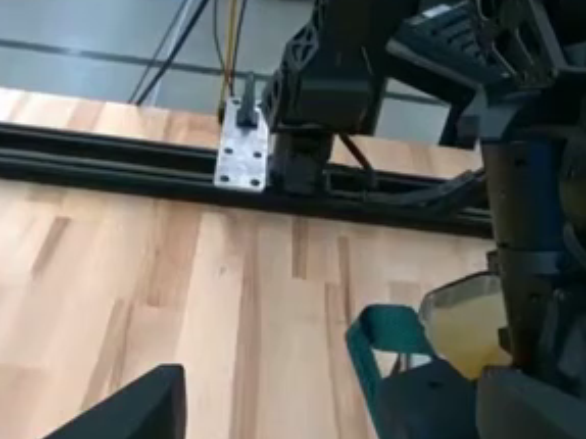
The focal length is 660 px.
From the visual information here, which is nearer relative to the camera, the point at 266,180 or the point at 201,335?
the point at 201,335

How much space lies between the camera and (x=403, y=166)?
767 millimetres

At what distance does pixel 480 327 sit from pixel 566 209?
0.114 metres

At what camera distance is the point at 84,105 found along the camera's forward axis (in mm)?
764

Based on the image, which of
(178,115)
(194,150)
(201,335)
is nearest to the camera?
(201,335)

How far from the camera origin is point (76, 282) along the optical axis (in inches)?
21.23

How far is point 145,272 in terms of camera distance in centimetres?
56.4

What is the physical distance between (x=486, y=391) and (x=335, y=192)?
579mm

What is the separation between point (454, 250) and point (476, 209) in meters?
0.060

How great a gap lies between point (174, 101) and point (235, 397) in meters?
2.418

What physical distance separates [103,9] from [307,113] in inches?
126.03

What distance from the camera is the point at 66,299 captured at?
52.2cm

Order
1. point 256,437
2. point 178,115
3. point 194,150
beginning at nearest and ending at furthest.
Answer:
point 256,437
point 194,150
point 178,115

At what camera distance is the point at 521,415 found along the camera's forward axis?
0.292ft

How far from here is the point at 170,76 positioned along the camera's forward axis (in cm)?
292.8

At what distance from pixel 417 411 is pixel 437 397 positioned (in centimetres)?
1.3

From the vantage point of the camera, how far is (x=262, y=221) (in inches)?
25.53

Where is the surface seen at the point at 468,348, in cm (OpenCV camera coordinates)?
(9.3, 6.8, 34.8)

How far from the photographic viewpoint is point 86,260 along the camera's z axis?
1.853 feet

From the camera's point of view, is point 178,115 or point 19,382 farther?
point 178,115

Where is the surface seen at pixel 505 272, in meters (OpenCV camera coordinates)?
(0.094, 0.024, 0.294)

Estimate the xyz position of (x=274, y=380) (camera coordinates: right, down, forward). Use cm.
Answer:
(-1.4, 12.1, 48.7)

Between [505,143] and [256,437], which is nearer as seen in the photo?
[505,143]
